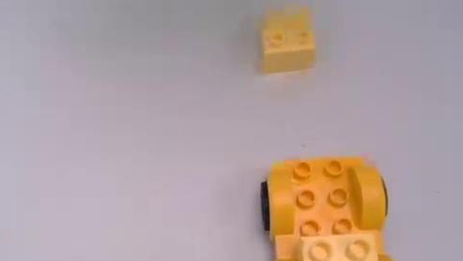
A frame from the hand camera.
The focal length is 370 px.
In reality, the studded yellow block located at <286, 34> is 0.033 m wide.
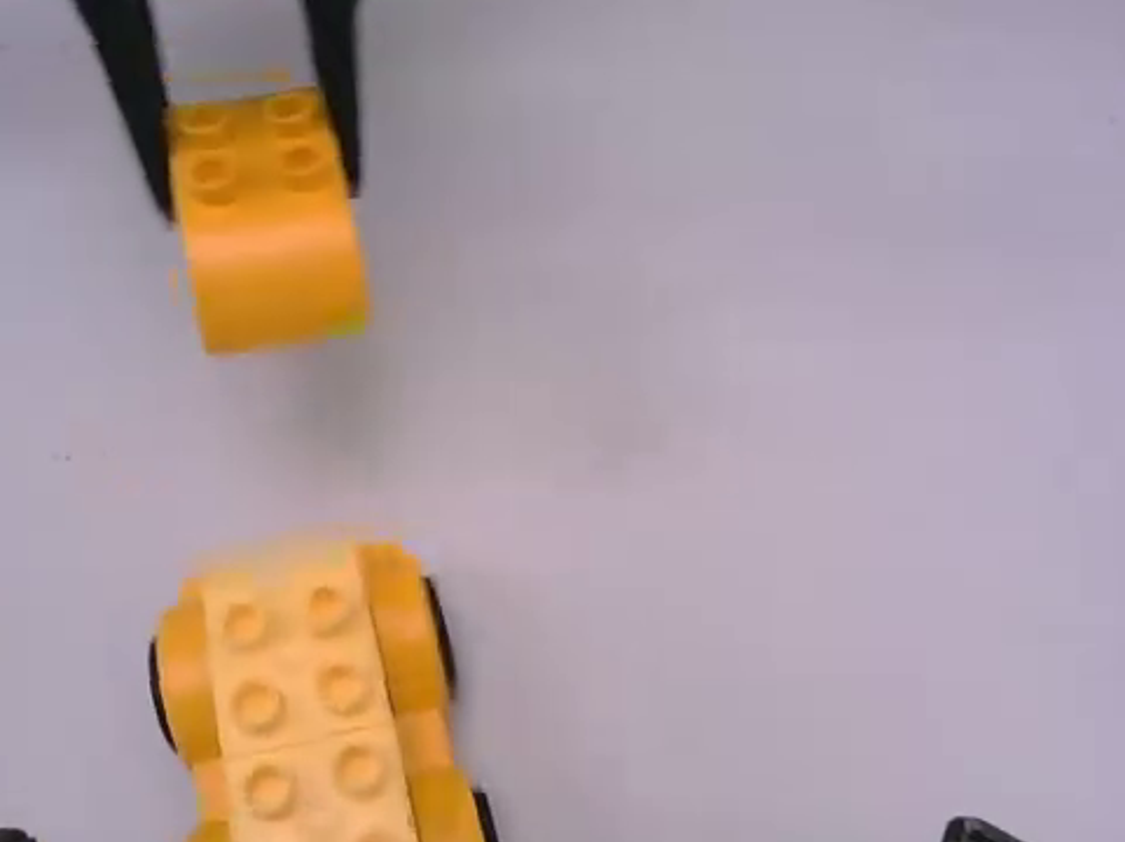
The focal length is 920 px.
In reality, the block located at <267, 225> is 0.031 m wide.
